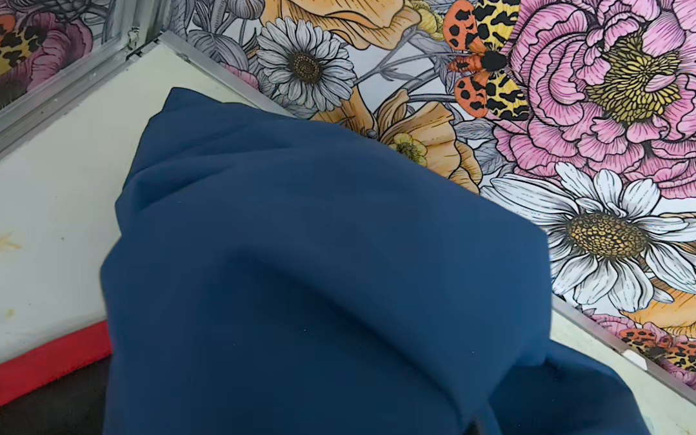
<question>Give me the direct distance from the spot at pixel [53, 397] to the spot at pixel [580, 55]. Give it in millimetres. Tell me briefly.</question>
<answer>Around 507 mm, point to point.</answer>
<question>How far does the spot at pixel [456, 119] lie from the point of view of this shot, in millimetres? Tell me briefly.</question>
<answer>Maybe 516 mm.</answer>
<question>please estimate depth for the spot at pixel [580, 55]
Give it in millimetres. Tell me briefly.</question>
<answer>Around 402 mm.</answer>
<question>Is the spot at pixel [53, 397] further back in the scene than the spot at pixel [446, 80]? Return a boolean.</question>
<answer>false</answer>
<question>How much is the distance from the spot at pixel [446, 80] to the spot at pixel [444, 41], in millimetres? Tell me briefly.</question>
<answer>48 mm</answer>
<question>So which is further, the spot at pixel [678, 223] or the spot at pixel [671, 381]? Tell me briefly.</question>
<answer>The spot at pixel [671, 381].</answer>
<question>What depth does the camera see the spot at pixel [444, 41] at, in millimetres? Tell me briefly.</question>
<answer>Looks like 449 mm.</answer>
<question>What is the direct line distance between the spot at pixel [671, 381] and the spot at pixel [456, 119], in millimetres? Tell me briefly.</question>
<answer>About 600 mm, straight-line.</answer>
